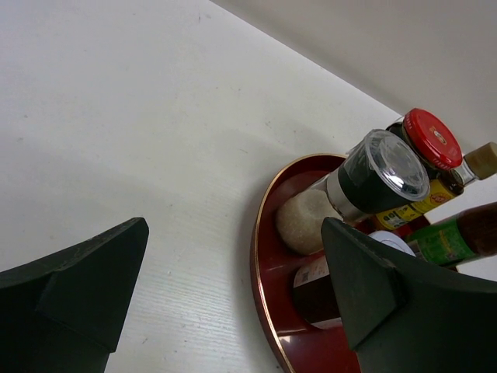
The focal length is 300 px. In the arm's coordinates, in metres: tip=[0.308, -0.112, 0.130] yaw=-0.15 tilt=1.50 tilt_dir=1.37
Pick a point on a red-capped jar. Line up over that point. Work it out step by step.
Red-capped jar: at (420, 128)
Spot straight below the gripper: (164, 288)
Offset right in the picture: about 0.167 m
Offset up in the picture: about 0.121 m
Picture right, in the arm's axes = (cos(yaw), sin(yaw)) = (cos(-0.15), sin(-0.15)) = (0.989, -0.149)
Picture up, in the arm's axes = (-sin(yaw), cos(yaw)) = (0.149, 0.989)
Move = offset right * picture right + offset up * picture up = 0.167 * (0.989, -0.149) + 0.121 * (0.149, 0.989) = (0.183, 0.095) m
New position = tip + move = (0.308, -0.112) + (0.183, 0.095) = (0.491, -0.017) m
Length of the move = sqrt(0.183^2 + 0.095^2) = 0.206 m
Lined up already (within 0.02 m)? 0.206 >= 0.02, so no
